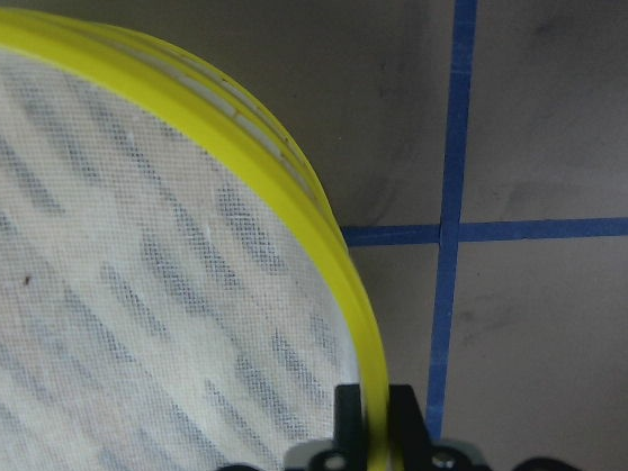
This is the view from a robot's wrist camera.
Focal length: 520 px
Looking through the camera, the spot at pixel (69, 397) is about 17cm away.
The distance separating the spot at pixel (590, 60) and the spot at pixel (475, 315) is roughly 14cm.
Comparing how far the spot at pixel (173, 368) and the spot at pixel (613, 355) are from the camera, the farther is the spot at pixel (613, 355).
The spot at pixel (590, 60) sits 23cm from the camera.
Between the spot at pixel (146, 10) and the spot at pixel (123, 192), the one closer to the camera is the spot at pixel (123, 192).
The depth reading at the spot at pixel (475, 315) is 27cm.
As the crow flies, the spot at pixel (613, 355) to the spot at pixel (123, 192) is 27cm.
